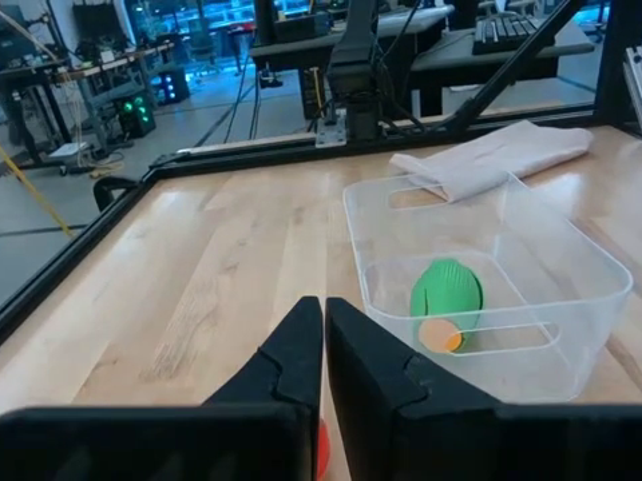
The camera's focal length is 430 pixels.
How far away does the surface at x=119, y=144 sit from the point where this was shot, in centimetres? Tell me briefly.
Somewhere near 409.8 centimeters.
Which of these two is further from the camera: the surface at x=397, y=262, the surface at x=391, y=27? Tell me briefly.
It would be the surface at x=391, y=27.
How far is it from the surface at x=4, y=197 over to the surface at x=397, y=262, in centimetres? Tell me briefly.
Best guess: 422.2 centimeters.
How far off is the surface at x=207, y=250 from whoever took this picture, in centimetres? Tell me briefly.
Roughly 49.1 centimeters from the viewpoint.
